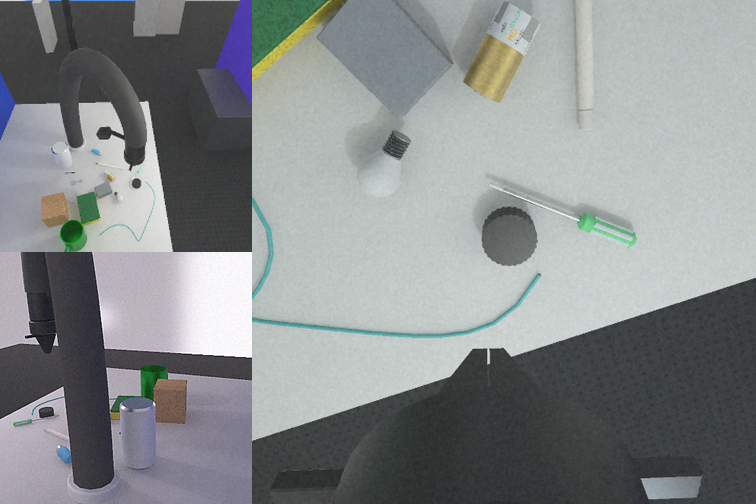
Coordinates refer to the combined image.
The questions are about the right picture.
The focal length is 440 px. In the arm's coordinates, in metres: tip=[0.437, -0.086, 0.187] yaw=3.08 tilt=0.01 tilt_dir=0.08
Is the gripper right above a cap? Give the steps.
Cap: at (509, 236)
Spot straight below the gripper: (488, 211)
Gap right in the image: about 0.015 m
Gap up in the image: about -0.013 m
Image right, in the arm's axes = (cos(yaw), sin(yaw)) = (cos(3.08), sin(3.08)) = (-0.998, 0.062)
Image up, in the arm's axes = (-sin(yaw), cos(yaw)) = (-0.062, -0.998)
Move = gap right * image right + gap up * image up = 0.015 * (-0.998, 0.062) + (-0.013) * (-0.062, -0.998) = (-0.014, 0.014) m
Target = tip + move = (0.437, -0.086) + (-0.014, 0.014) = (0.423, -0.072) m
Length of the move = sqrt((-0.014)^2 + 0.014^2) = 0.01980 m
Lined up (within 0.02 m)? 0.01980 < 0.02, so yes
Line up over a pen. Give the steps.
Pen: at (585, 58)
Spot straight below the gripper: (488, 211)
Gap right in the image: about 0.061 m
Gap up in the image: about 0.100 m
Image right, in the arm's axes = (cos(yaw), sin(yaw)) = (cos(3.08), sin(3.08)) = (-0.998, 0.062)
Image up, in the arm's axes = (-sin(yaw), cos(yaw)) = (-0.062, -0.998)
Move = gap right * image right + gap up * image up = 0.061 * (-0.998, 0.062) + 0.100 * (-0.062, -0.998) = (-0.067, -0.096) m
Target = tip + move = (0.437, -0.086) + (-0.067, -0.096) = (0.370, -0.182) m
Length of the move = sqrt((-0.067)^2 + (-0.096)^2) = 0.117 m
Lined up to begin with (within 0.02 m)? 0.117 >= 0.02, so no
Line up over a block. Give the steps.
Block: at (385, 49)
Spot straight below the gripper: (488, 211)
Gap right in the image: about -0.057 m
Gap up in the image: about 0.106 m
Image right, in the arm's axes = (cos(yaw), sin(yaw)) = (cos(3.08), sin(3.08)) = (-0.998, 0.062)
Image up, in the arm's axes = (-sin(yaw), cos(yaw)) = (-0.062, -0.998)
Move = gap right * image right + gap up * image up = -0.057 * (-0.998, 0.062) + 0.106 * (-0.062, -0.998) = (0.050, -0.109) m
Target = tip + move = (0.437, -0.086) + (0.050, -0.109) = (0.487, -0.195) m
Length of the move = sqrt(0.050^2 + (-0.109)^2) = 0.120 m
Lined up to begin with (within 0.02 m)? 0.120 >= 0.02, so no
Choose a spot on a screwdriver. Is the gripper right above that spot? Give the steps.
Screwdriver: at (584, 221)
Spot straight below the gripper: (488, 211)
Gap right in the image: about 0.066 m
Gap up in the image: about -0.005 m
Image right, in the arm's axes = (cos(yaw), sin(yaw)) = (cos(3.08), sin(3.08)) = (-0.998, 0.062)
Image up, in the arm's axes = (-sin(yaw), cos(yaw)) = (-0.062, -0.998)
Move = gap right * image right + gap up * image up = 0.066 * (-0.998, 0.062) + (-0.005) * (-0.062, -0.998) = (-0.066, 0.009) m
Target = tip + move = (0.437, -0.086) + (-0.066, 0.009) = (0.371, -0.077) m
Length of the move = sqrt((-0.066)^2 + 0.009^2) = 0.067 m
Lined up (within 0.02 m)? 0.067 >= 0.02, so no
